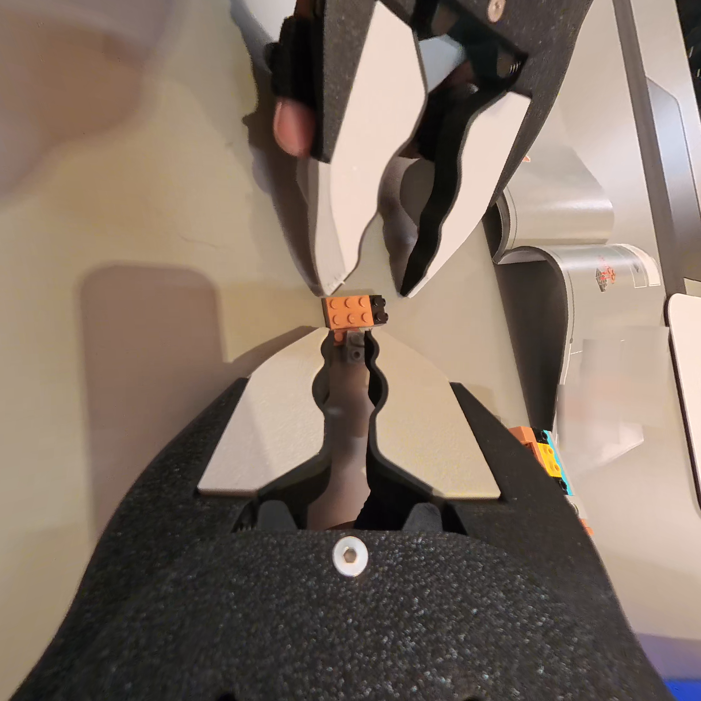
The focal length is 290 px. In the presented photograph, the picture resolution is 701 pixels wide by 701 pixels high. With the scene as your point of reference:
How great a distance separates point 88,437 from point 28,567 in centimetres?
4.2

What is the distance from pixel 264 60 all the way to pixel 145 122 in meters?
0.075

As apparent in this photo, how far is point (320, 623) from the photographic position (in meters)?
0.043

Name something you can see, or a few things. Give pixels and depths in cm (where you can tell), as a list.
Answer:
- model (546,455)
- booklet (588,284): 17.9 cm

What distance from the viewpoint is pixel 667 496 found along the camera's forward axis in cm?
25.6

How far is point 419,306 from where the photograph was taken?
17.7 cm

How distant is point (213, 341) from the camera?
129 mm

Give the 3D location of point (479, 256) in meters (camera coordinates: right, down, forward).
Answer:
(0.090, -0.065, 0.204)

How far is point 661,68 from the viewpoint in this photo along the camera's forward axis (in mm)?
385

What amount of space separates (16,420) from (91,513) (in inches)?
1.61

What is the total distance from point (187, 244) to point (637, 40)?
59.5cm

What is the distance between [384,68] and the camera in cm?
8.9

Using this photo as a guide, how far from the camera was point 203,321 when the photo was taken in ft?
0.422

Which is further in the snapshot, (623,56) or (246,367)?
(623,56)

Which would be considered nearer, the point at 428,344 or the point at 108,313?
the point at 108,313

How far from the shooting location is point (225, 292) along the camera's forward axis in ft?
0.440

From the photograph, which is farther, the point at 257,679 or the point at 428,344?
the point at 428,344

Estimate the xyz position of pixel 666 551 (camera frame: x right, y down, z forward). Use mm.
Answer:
(263, 167, 244)
